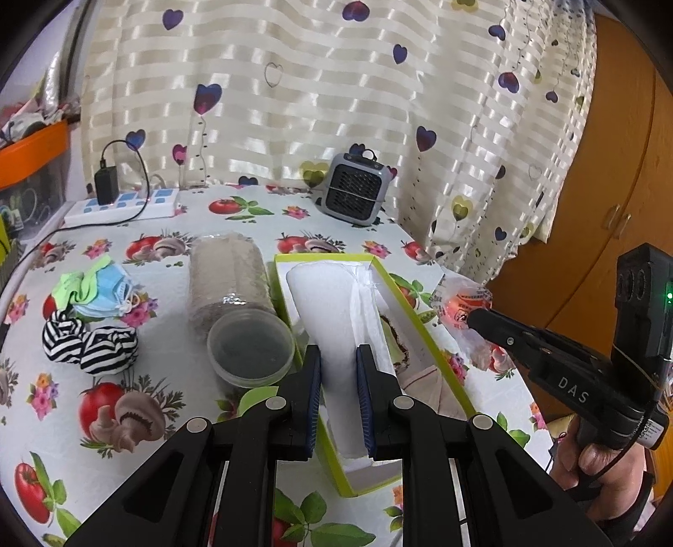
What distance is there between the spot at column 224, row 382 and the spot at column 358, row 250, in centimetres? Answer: Estimated: 31.3 cm.
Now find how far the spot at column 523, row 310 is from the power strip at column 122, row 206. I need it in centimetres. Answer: Roughly 124.9 cm in a straight line.
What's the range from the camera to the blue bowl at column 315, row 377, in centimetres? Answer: I don't see a blue bowl.
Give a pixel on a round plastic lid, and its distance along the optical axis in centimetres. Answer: column 250, row 347, 18.9 cm
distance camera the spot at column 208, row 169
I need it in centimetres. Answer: 47.8 cm.
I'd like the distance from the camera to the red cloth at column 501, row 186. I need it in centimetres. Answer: No red cloth in view, so I can't say.
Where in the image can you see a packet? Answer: column 463, row 303
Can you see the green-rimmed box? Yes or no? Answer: yes
